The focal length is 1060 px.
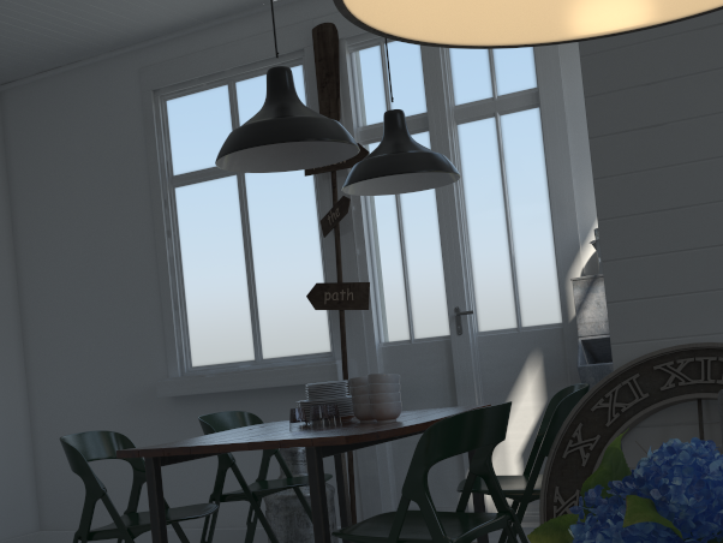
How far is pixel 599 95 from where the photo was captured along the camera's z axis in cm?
387

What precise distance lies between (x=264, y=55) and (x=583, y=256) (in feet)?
8.56

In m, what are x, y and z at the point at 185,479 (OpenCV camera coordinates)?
(-1.27, 1.50, 7.56)

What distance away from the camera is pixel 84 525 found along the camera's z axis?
455cm

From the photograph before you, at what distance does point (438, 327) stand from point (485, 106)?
1393 millimetres

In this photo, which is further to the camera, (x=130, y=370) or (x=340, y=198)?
(x=130, y=370)

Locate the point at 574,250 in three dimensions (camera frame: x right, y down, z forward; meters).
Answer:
(1.24, -0.12, 6.28)

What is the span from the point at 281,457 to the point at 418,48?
2728 millimetres

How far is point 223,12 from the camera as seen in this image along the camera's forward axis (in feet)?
24.3

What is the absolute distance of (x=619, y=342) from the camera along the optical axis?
12.5 feet

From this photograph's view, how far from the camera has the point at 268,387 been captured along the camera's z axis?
7.06 metres

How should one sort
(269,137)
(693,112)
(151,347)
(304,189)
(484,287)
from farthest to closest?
(151,347), (304,189), (484,287), (269,137), (693,112)

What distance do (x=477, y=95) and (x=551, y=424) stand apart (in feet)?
9.15

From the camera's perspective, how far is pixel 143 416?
305 inches

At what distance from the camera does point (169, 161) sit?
777 cm

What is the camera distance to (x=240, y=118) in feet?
24.6

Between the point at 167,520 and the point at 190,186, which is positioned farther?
the point at 190,186

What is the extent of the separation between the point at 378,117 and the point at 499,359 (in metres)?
1.76

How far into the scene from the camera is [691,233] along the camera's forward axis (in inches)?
146

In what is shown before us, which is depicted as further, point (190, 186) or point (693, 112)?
point (190, 186)

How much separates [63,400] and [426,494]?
17.3 feet

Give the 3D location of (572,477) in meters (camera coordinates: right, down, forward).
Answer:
(0.75, 0.73, 3.75)

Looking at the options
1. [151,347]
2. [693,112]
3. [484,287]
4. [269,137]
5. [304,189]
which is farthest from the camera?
[151,347]
